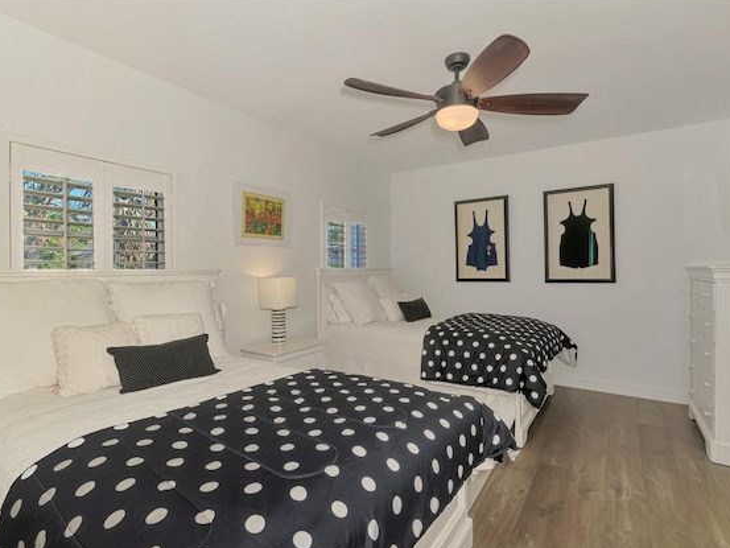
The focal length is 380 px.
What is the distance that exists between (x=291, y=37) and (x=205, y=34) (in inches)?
18.7

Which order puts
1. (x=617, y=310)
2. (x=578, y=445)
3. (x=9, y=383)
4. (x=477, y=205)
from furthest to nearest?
1. (x=477, y=205)
2. (x=617, y=310)
3. (x=578, y=445)
4. (x=9, y=383)

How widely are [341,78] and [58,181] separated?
1817mm

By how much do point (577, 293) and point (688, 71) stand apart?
2.14 meters

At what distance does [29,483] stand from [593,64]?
3305 millimetres

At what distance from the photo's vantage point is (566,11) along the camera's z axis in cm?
192

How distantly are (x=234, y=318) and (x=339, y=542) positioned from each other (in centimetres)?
247

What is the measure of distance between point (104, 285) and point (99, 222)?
42 centimetres

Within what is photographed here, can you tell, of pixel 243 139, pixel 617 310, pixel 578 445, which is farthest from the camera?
pixel 617 310

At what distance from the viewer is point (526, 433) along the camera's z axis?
2808mm

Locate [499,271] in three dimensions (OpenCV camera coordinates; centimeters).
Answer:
(157, -3, 444)

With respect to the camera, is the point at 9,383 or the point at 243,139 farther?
the point at 243,139

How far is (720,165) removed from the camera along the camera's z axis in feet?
11.0

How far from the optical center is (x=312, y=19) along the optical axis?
78.2 inches

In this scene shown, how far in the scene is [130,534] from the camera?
81cm

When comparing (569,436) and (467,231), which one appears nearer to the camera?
(569,436)

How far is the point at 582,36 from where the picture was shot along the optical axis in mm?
2122

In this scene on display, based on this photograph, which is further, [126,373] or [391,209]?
[391,209]

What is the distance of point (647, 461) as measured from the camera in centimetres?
245

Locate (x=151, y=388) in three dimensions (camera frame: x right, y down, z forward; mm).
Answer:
(-976, 524, 1751)

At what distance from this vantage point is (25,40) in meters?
2.04

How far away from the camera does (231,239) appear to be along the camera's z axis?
3.11m

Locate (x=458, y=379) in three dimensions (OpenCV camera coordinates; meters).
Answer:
(0.70, 0.79, 2.87)
